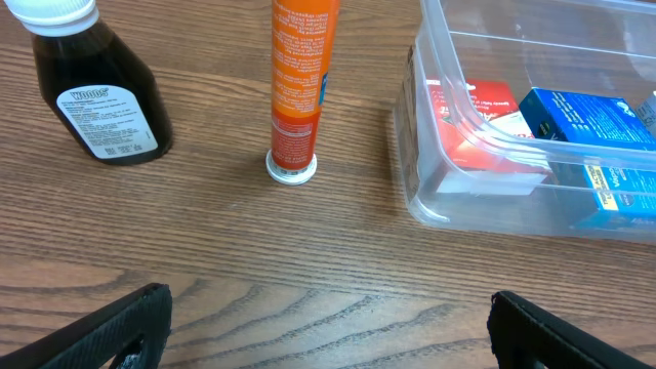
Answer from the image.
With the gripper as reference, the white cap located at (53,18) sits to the left.
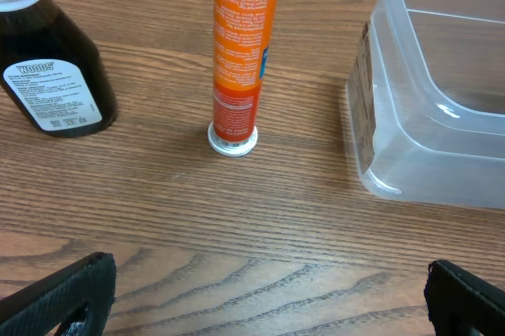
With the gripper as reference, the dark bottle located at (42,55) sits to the left.
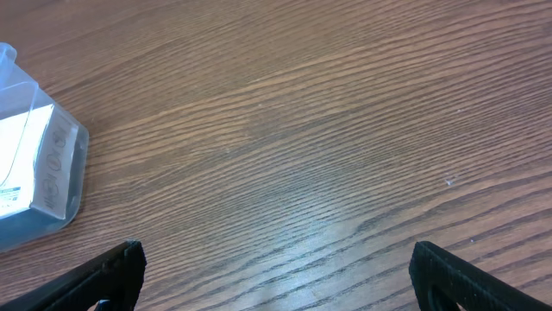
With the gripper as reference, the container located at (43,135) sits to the left.
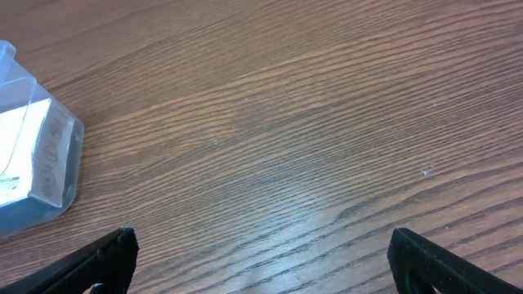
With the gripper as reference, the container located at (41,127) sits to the left.
